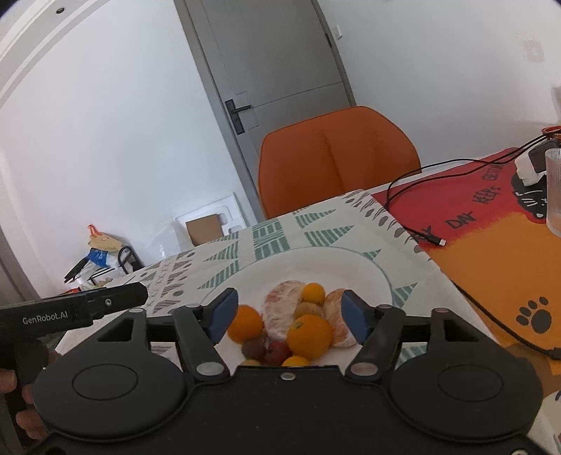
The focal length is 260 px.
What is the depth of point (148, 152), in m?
1.52
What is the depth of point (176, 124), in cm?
148.3
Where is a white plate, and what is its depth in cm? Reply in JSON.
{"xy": [332, 267], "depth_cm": 27.9}
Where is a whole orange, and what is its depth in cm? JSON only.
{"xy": [246, 326], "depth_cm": 23.3}
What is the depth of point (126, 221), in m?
1.68
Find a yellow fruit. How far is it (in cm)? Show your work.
Location: (308, 338)
Opposite edges: (288, 330), (331, 342)
Size in the image = √((331 − 288)² + (342 − 330)²) = 45 px
Physical size ≈ 3.6 cm
Depth = focal length × physical size ÷ size in the image = 260 × 3.6 ÷ 45 = 20.8 cm
